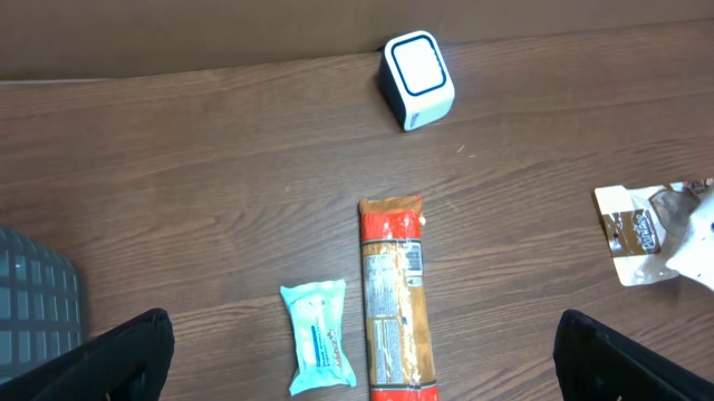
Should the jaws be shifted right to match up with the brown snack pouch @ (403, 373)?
Yep

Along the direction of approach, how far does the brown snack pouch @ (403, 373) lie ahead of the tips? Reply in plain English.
Along where the gripper points, the separation between its tips and the brown snack pouch @ (403, 373) is 0.229 m.

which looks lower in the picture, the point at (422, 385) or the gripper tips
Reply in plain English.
In the picture, the point at (422, 385) appears lower than the gripper tips.

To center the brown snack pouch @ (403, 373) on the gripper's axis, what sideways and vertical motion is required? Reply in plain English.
The alignment correction needed for the brown snack pouch @ (403, 373) in the gripper's own frame is 0.054 m right and 0.307 m down.

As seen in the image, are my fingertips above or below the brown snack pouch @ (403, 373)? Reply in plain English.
The fingertips appear above the brown snack pouch @ (403, 373) in the image.

